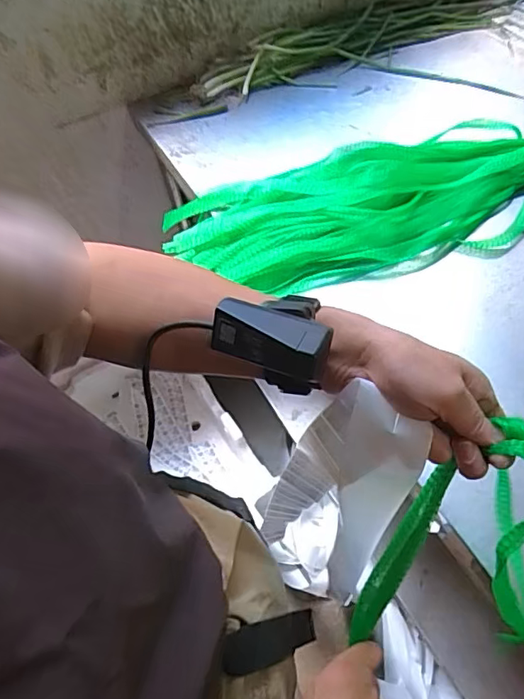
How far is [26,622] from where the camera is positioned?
0.201 m

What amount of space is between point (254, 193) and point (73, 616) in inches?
27.58

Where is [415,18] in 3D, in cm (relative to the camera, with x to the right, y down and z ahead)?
(35.1, -73.8, 115.4)

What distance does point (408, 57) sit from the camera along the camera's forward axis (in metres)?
1.107

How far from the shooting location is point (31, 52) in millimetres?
967

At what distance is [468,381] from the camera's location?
312 mm

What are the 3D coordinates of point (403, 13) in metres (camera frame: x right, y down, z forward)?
(0.326, -0.757, 1.168)

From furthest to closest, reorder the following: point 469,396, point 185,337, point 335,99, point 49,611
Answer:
point 335,99 → point 185,337 → point 469,396 → point 49,611

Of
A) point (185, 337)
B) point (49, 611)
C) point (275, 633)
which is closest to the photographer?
point (49, 611)

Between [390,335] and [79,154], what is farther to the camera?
[79,154]

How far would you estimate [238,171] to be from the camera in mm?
939

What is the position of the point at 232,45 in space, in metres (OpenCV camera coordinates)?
(-0.052, -0.626, 1.111)

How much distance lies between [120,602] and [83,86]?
1028 mm

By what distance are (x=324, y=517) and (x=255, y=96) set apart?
3.237ft

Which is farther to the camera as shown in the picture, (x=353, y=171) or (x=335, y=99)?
(x=335, y=99)

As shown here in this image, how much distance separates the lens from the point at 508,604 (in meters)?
0.408

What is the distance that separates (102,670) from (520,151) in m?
0.869

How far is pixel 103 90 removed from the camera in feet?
3.452

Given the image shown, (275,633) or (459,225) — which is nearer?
(275,633)

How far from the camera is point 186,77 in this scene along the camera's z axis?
3.615ft

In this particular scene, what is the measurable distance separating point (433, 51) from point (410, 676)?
1382 mm

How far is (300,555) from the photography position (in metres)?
1.296

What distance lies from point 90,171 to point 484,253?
793mm
